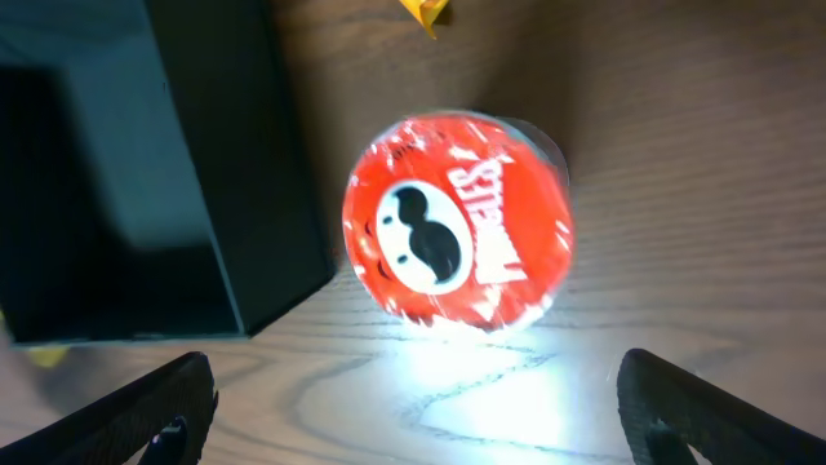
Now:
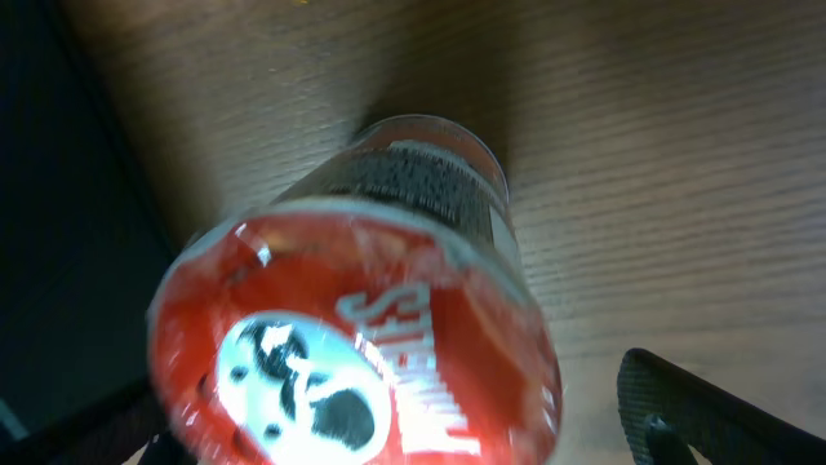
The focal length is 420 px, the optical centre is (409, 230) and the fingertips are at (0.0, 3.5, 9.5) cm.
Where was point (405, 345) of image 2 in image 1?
[484, 203]
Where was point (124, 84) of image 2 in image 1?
[306, 98]
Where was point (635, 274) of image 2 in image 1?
[676, 251]
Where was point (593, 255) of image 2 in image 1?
[639, 233]
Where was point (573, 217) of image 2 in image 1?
[623, 200]
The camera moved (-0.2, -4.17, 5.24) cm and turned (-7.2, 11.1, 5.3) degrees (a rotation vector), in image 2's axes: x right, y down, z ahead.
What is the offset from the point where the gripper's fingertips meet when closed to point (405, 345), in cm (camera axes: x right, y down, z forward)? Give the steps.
Same point in image 1: (484, 203)
Lens distortion: small
Without the rotation = (484, 203) rotated by (7.2, -11.1, -5.3) degrees = (397, 147)
Parallax in y = 147 - 345 = -198 px
Pixels from centre = 147 - 230 = -83 px
Depth = (focal length * move down - pixels from centre * move ahead) / parallax = (420 * (-4.17) - (-83) * 5.24) / (-198) = (-1751.4 - (-434.92)) / (-198) = -1316.48 / (-198) = 6.6 cm
Right of the camera = (x - centre x) * depth / focal length = (405 - 409) * 6.6 / 420 = -0.1 cm
Down from the camera = (y - centre y) * depth / focal length = (345 - 230) * 6.6 / 420 = 1.8 cm
From the fingertips = (right, down, depth) - fingertips = (-0.1, 1.8, 6.6) - (0.0, 3.5, 9.5) = (-0.1, -1.7, -2.9) cm
If I closed now, would that point be between the fingertips? no
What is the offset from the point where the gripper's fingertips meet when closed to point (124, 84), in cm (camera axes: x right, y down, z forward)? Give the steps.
Same point in image 1: (306, 98)
Lens distortion: small
Without the rotation = (306, 98) rotated by (7.2, -11.1, -5.3) degrees = (190, 40)
Parallax in x = 190 - 124 = 66 px
Pixels from centre = 190 - 409 = -219 px
Depth = (focal length * move right - pixels from centre * move ahead) / parallax = (420 * (-0.2) - (-219) * 5.24) / 66 = (-84 - (-1147.56)) / 66 = 1063.56 / 66 = 16.1 cm
Right of the camera = (x - centre x) * depth / focal length = (124 - 409) * 16.1 / 420 = -10.9 cm
Down from the camera = (y - centre y) * depth / focal length = (84 - 230) * 16.1 / 420 = -5.6 cm
From the fingertips = (right, down, depth) - fingertips = (-10.9, -5.6, 16.1) - (0.0, 3.5, 9.5) = (-10.9, -9.1, 6.6) cm
If I closed now, would that point be between the fingertips? no
